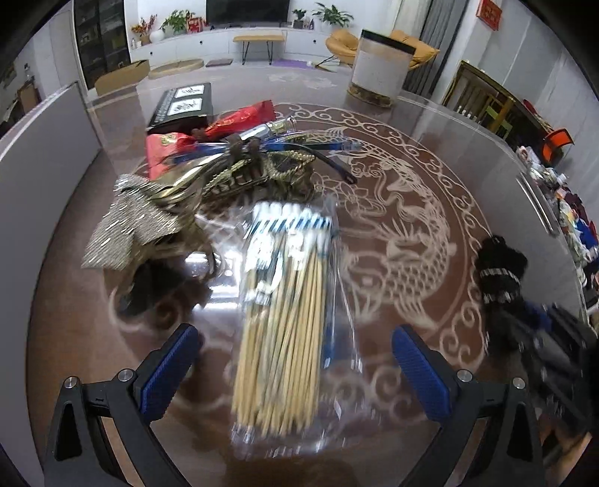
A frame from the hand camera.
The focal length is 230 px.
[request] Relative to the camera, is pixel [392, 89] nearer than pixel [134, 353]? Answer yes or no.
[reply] no
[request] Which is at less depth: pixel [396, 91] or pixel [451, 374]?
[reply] pixel [451, 374]
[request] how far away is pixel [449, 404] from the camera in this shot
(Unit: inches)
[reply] approximately 2.1 in
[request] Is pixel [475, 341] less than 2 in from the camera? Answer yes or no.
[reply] no
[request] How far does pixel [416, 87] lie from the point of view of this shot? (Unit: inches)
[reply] approximately 65.6 in
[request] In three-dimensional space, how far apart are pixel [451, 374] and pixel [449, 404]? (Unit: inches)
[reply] approximately 0.6 in
